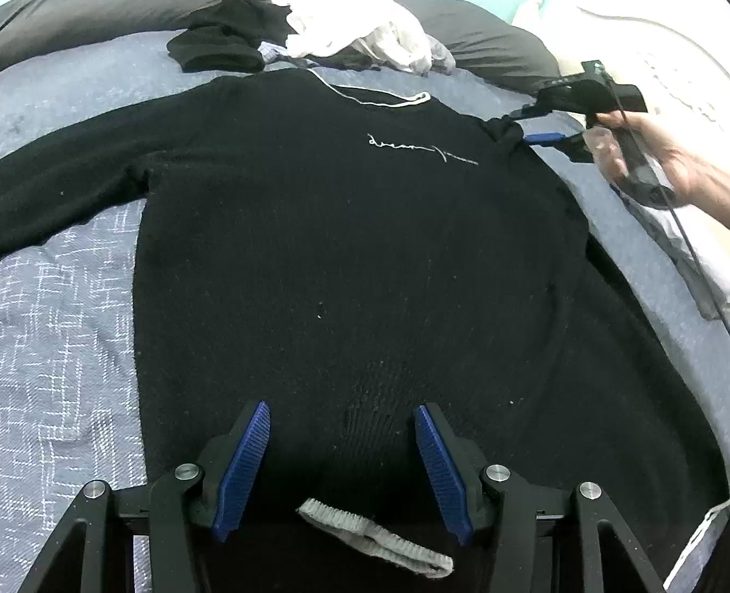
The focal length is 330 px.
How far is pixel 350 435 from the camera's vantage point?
12.1 cm

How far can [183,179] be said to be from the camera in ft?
0.534

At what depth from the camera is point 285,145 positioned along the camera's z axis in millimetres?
221

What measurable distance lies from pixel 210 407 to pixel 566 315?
0.231 metres

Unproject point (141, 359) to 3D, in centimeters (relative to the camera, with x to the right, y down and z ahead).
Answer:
(-8.7, 2.4, 10.7)

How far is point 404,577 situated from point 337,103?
1.217 feet

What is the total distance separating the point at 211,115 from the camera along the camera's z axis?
0.695 feet

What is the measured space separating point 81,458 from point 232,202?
0.493 ft

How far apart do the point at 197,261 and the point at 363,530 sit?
0.450ft

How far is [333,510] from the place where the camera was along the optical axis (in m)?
0.104

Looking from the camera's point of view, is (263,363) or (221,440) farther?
(263,363)

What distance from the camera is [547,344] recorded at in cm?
18.8

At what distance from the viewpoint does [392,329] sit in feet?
0.517

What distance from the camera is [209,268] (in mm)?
144

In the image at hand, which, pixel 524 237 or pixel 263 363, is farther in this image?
pixel 524 237

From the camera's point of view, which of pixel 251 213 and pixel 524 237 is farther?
pixel 524 237

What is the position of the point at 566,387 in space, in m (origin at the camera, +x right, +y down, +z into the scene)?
(0.128, 0.054, 0.177)
